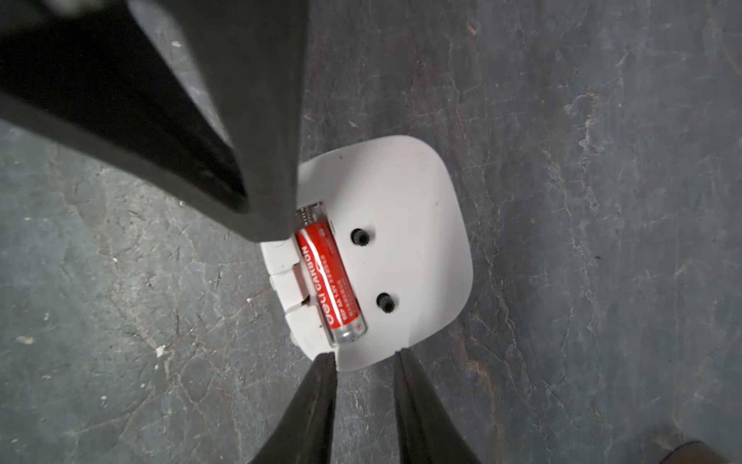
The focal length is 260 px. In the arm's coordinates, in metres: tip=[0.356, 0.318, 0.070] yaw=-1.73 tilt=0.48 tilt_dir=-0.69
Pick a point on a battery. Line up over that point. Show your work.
Battery: at (336, 298)
Where the gripper would land: (353, 340)
Gap right in the image ≈ -0.008 m
Gap up in the image ≈ 0.019 m
Image right, in the arm's axes = (cos(yaw), sin(yaw)) = (cos(-1.73), sin(-1.73)) = (-0.159, -0.987)
Image up, in the arm's axes = (-sin(yaw), cos(yaw)) = (0.987, -0.159)
Move = gap right × image right + gap up × image up = -0.008 × (-0.159, -0.987) + 0.019 × (0.987, -0.159) = (0.020, 0.005) m
New position = tip + move = (0.356, 0.318) + (0.020, 0.005) = (0.376, 0.323) m
Distance to move = √(0.020² + 0.005²) = 0.021 m
Lined up before moving (within 0.02 m)? 0.021 ≥ 0.02, so no
